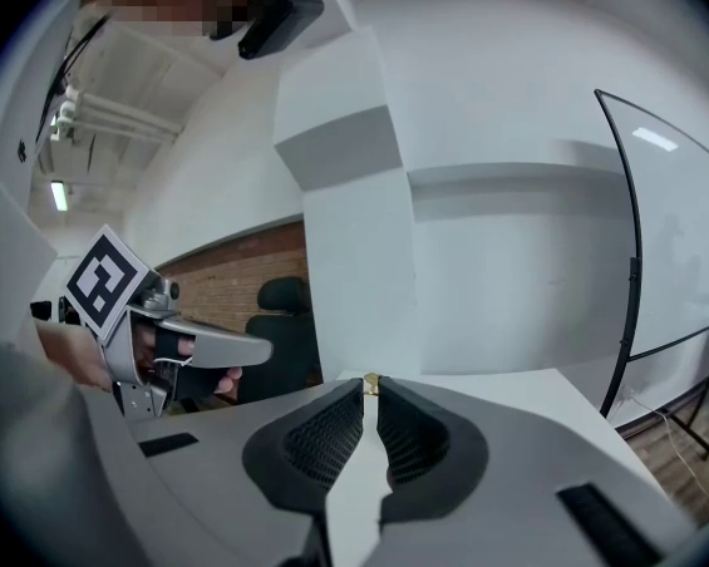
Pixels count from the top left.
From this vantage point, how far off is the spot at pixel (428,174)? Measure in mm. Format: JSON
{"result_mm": 583}
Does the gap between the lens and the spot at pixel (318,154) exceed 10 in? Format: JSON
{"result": true}
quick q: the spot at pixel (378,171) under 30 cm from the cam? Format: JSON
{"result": false}
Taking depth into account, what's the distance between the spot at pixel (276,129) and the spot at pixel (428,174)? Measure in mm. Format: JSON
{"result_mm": 549}
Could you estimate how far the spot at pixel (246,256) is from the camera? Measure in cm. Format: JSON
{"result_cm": 106}
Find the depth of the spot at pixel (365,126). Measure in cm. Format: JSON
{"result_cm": 45}
